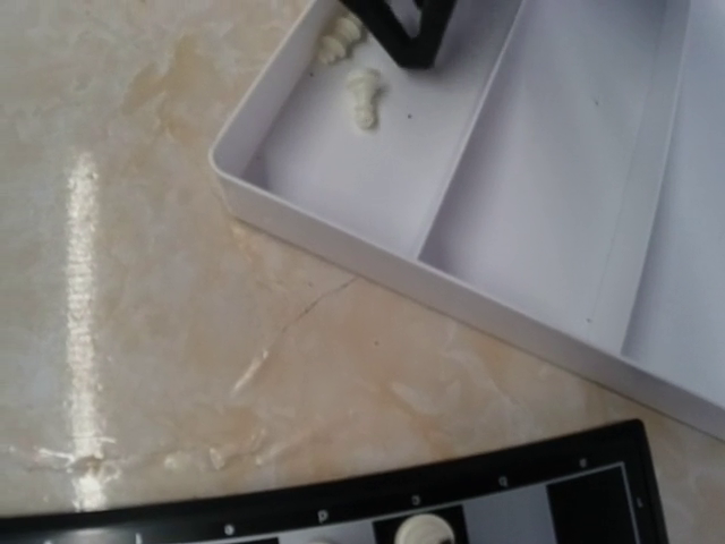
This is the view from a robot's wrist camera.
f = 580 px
(1) Which is the more faraway one, the spot at pixel <616, 119> or the spot at pixel <236, 164>? Reply in plain English.
Solution: That's the spot at pixel <616, 119>.
(2) Which is the more faraway one, the spot at pixel <239, 502> or the spot at pixel <700, 472>? Reply in plain English.
Solution: That's the spot at pixel <700, 472>.
(3) Which is the more faraway one, the spot at pixel <187, 373> or the spot at pixel <555, 112>? Reply in plain English.
Solution: That's the spot at pixel <555, 112>.
(4) How far is the spot at pixel <583, 229> from me, looking through this camera? Reply in plain English.
Solution: It's 0.24 meters away.
(5) What's the distance between the spot at pixel <616, 119> and the spot at pixel <239, 502>? Reply in plain English.
Solution: It's about 0.24 meters.
(6) what is distance between the spot at pixel <187, 373> and the spot at pixel <700, 472>
Reply in plain English.
Solution: Close to 0.21 meters.
